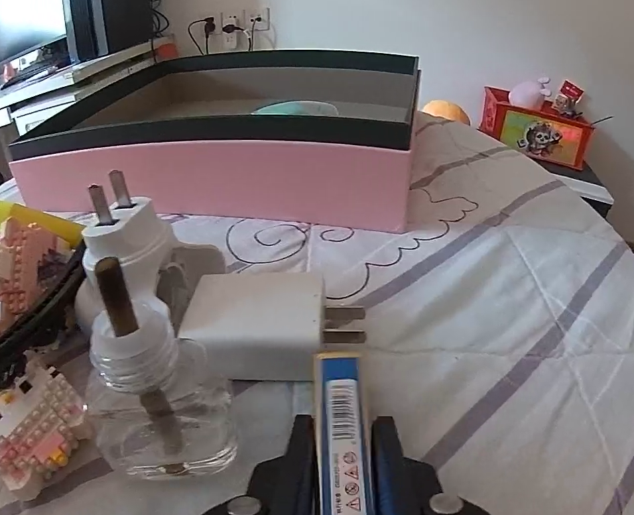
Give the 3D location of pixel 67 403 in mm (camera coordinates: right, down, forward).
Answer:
(-86, 46, 114)

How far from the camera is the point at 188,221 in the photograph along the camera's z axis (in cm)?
23.0

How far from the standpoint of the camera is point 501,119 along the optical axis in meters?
1.09

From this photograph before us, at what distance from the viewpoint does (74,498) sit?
99 millimetres

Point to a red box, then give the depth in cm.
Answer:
[541, 128], 106.3 cm

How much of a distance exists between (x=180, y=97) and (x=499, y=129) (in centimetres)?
98.9

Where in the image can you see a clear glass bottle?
[163,403]

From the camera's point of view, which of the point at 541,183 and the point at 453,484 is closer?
the point at 453,484

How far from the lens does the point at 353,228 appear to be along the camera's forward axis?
0.712 ft

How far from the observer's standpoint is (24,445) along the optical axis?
9.6 cm

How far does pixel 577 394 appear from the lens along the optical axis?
0.12 meters

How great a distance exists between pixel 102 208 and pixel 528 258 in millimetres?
195

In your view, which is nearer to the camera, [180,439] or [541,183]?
[180,439]

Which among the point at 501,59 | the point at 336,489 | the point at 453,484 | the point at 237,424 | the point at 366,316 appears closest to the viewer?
the point at 336,489

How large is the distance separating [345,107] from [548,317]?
29.7 centimetres

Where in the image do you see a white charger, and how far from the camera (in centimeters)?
(256, 331), 13.4 centimeters

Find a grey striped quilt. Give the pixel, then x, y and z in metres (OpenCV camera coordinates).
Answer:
(514, 337), at (0.080, 0.030, 0.150)

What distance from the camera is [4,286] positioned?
130mm

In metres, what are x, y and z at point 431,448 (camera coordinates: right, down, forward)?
(0.036, 0.059, 0.114)

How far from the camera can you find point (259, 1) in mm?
1202

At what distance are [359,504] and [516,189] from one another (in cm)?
23.8
